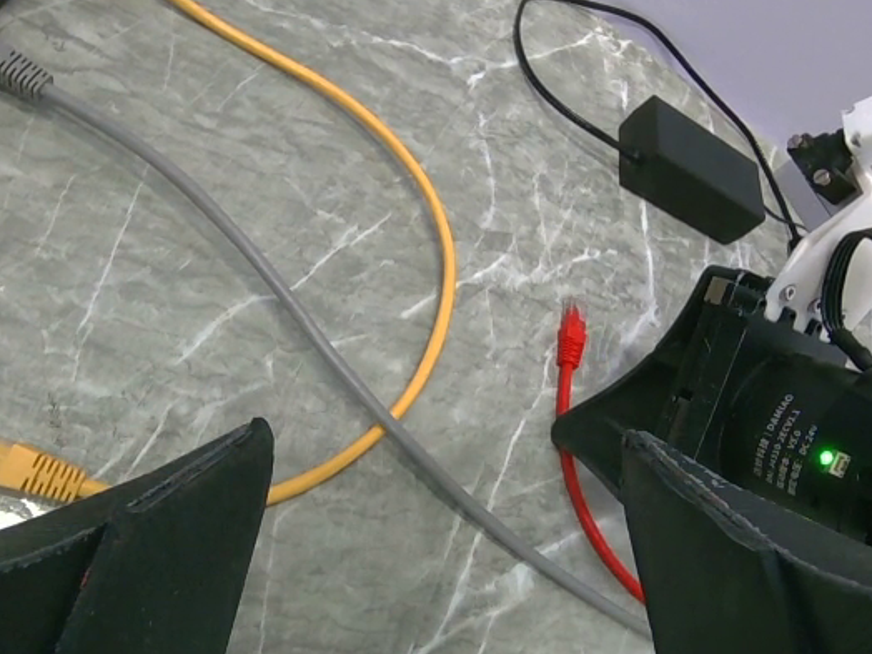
Tapping the adapter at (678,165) on its left edge sends it which way, toward the centre or away from the centre of the image?
A) toward the centre
B) away from the centre
B)
In the camera image, which way does the gripper travel when it goes straight from the yellow plug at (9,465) over to the adapter: left or right?
A) right
B) left
A)
Which direction, right or left, would you tug the yellow plug to get it farther from the middle of the image?
A) left
B) right
A)
If the adapter were put where the yellow plug is and the yellow plug where the adapter is, would the yellow plug be moving away from the camera?
A) no
B) yes
B)
